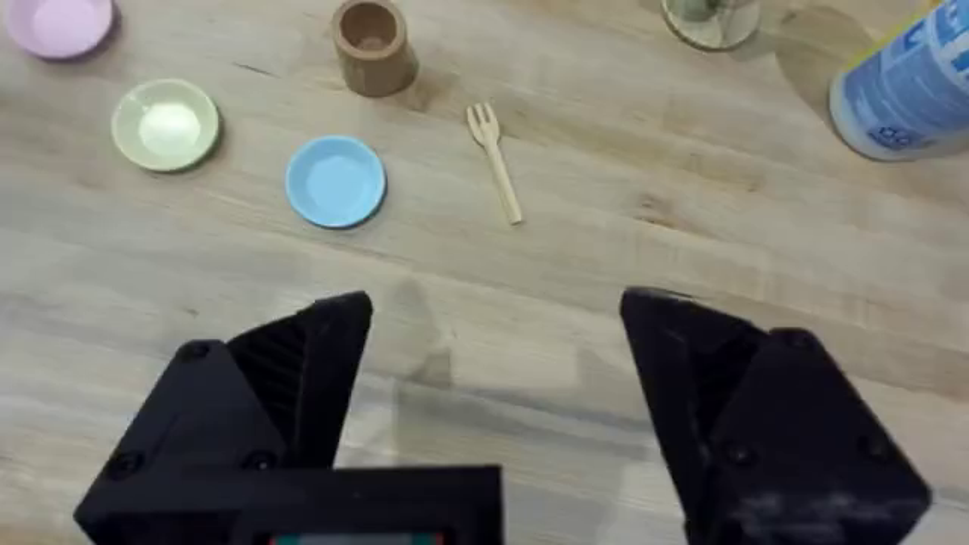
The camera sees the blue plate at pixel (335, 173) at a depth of 0.458 m.
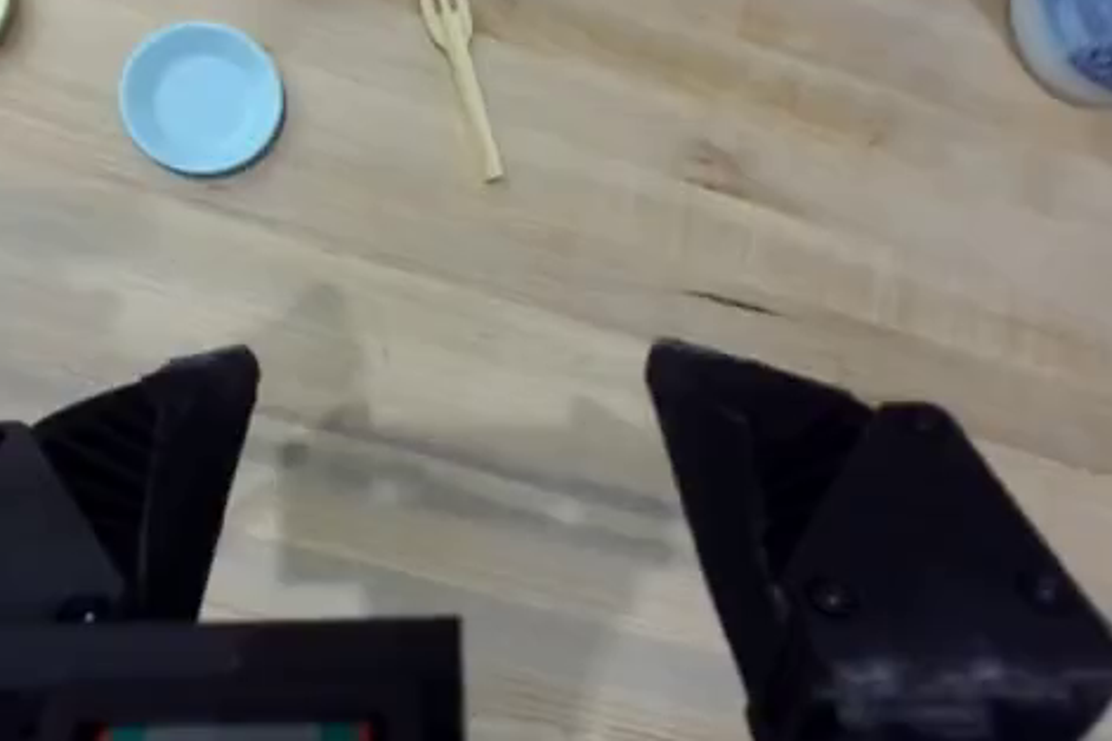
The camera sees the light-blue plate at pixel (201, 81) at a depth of 0.436 m.
